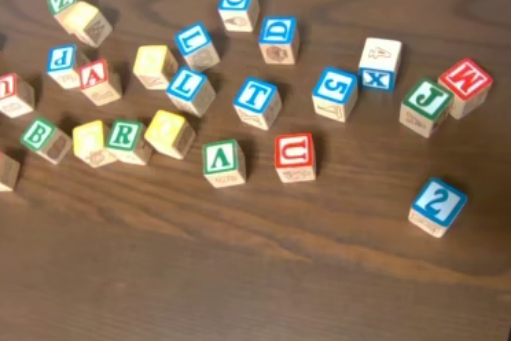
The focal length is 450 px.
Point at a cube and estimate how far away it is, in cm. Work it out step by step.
Position in the image: (437, 205)
Endpoints: (418, 196), (454, 219)
Span in the image = √((454 − 418)² + (219 − 196)²) = 43 px
True span ≈ 3.0 cm
Distance = focal length × true span / span in the image = 450 × 3.0 / 43 = 31.4 cm
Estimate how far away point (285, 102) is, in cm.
41.5
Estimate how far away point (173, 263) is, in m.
0.387
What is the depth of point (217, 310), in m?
0.366
